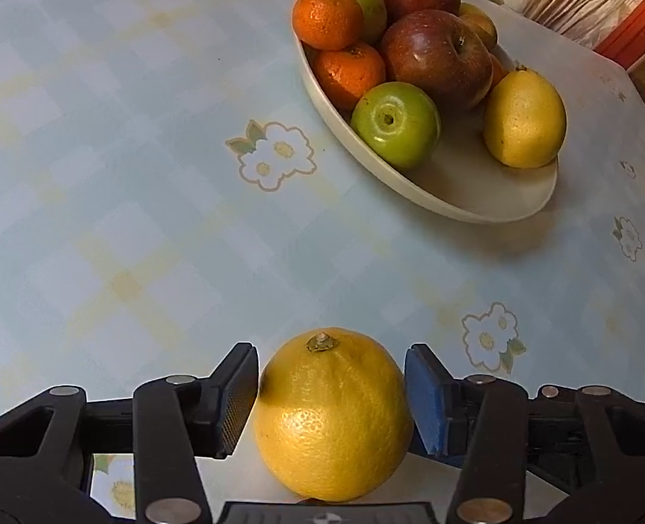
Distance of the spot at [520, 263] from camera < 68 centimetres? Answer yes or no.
Yes.

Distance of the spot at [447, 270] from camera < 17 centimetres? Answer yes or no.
No.

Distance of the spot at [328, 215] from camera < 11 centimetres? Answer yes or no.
No.

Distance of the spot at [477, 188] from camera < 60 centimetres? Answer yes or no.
Yes.

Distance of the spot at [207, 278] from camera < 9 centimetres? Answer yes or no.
No.

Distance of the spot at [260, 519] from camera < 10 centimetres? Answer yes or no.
Yes.

